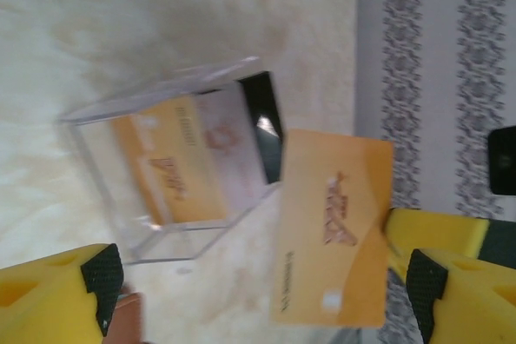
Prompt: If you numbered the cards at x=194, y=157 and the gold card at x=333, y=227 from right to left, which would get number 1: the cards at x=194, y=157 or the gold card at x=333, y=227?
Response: The gold card.

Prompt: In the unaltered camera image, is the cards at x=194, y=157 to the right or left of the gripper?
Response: Left.

